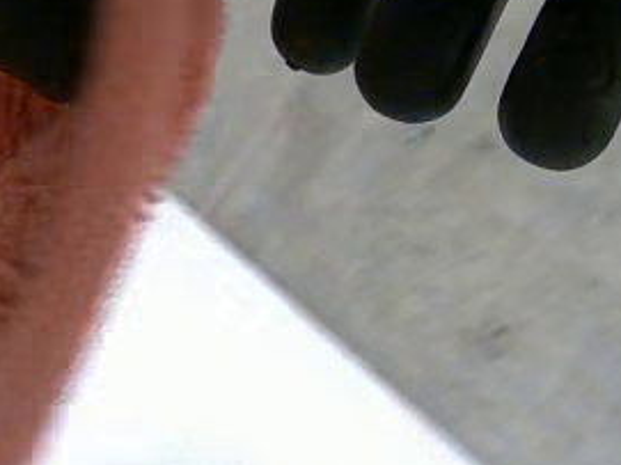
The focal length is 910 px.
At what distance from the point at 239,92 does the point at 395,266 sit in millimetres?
163

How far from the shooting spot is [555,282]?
0.57 metres

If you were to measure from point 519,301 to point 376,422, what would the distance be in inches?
4.57

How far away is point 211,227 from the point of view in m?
0.66

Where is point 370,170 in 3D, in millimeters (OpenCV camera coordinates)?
(39, -42, 603)

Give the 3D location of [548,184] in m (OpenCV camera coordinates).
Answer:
(0.146, -0.030, 0.559)

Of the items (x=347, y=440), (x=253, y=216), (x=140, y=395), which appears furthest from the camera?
(x=253, y=216)

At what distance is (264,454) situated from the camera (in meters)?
0.46

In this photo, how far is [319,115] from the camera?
61.2 centimetres

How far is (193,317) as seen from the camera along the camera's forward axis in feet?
1.75

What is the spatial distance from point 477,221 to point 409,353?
10.1 cm

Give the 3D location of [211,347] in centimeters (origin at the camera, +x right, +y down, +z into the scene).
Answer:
(-5.6, 6.4, 52.0)

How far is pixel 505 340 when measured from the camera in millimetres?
583

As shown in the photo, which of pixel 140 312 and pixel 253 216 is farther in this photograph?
pixel 253 216

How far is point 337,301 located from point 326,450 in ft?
0.46

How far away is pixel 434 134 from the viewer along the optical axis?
583 millimetres

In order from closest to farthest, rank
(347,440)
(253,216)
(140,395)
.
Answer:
(140,395), (347,440), (253,216)

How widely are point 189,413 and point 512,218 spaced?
24.0 centimetres

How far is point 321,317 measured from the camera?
24.85 inches

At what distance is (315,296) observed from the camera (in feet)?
2.07

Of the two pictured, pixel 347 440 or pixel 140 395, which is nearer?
pixel 140 395

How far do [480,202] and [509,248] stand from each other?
34 millimetres
